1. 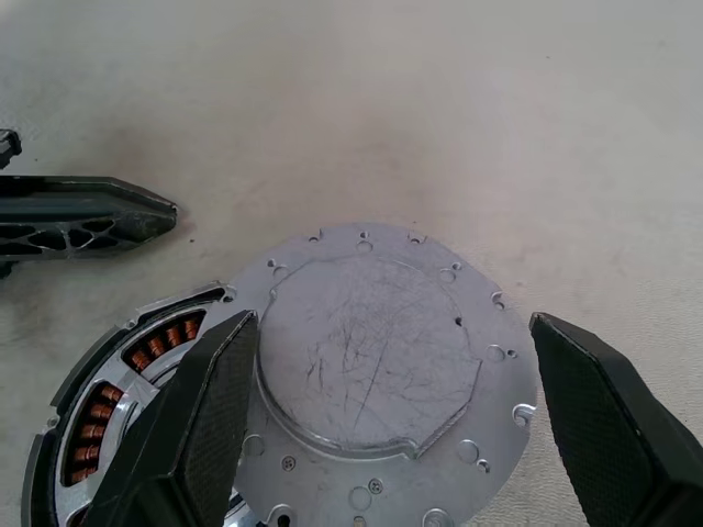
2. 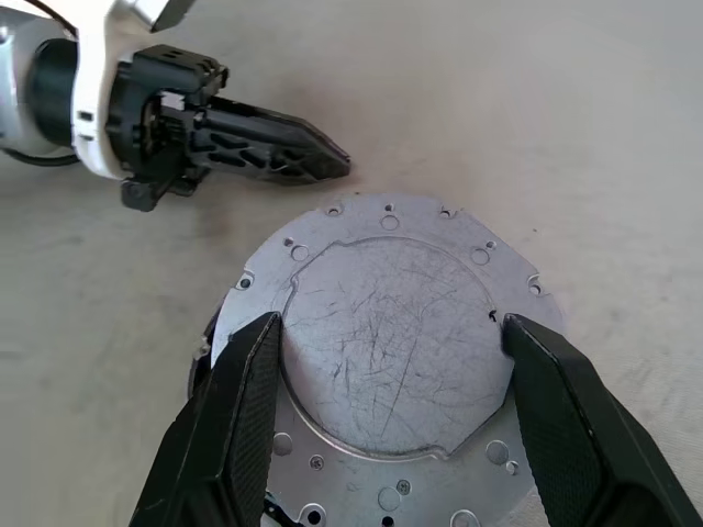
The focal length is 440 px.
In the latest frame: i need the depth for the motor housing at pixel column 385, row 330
10.2 centimetres.
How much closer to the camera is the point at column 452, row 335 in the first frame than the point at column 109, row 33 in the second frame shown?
6.2 centimetres.
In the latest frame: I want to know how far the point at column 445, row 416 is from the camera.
9.3 centimetres.
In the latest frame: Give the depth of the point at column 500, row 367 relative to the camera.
9.8 centimetres.
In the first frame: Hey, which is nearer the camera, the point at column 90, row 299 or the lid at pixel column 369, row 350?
The lid at pixel column 369, row 350.
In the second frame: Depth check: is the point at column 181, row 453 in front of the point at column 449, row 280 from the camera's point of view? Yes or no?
Yes.
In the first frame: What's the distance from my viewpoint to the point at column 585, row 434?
7.7 centimetres.
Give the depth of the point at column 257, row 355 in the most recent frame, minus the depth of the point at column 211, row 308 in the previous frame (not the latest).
-2.7 centimetres.
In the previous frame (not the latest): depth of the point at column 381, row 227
12.3 centimetres.
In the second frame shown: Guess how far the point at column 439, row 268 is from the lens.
11.1 centimetres.
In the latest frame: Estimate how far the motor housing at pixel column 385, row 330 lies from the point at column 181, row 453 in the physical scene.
5.2 centimetres.
